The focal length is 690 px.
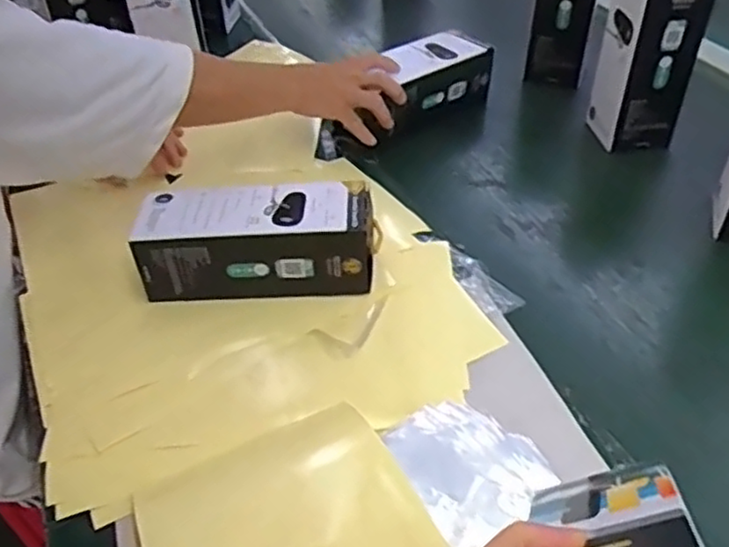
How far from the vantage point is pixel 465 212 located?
739 millimetres

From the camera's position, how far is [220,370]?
56.8 cm

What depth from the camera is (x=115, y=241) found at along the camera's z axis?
679mm

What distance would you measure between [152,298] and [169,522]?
0.697 feet

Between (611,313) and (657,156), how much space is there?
28.9 centimetres

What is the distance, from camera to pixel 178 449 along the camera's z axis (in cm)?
51.2

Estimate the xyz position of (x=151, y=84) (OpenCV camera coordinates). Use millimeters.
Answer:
(-193, -171, 614)

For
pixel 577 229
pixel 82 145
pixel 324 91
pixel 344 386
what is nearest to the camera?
pixel 344 386

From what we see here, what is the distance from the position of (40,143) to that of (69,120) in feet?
0.122

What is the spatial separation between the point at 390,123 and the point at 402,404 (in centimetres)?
38.2

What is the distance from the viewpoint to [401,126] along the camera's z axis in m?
0.821

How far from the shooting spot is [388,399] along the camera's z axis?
544mm

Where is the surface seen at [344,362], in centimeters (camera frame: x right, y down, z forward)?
(-1.7, 7.5, 57.5)

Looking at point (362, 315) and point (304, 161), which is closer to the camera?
point (362, 315)

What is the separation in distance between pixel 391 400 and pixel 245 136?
1.138ft

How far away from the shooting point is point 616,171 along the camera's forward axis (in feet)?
2.722

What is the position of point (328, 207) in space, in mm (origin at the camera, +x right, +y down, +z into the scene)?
(-31, -56, 592)

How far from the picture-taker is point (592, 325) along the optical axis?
604mm

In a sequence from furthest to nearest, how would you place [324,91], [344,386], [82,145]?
1. [324,91]
2. [82,145]
3. [344,386]

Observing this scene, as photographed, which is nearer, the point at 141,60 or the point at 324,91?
the point at 141,60

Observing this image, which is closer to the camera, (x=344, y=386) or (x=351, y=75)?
(x=344, y=386)

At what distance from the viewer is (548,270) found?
0.656 metres

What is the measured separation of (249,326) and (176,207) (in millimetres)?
127
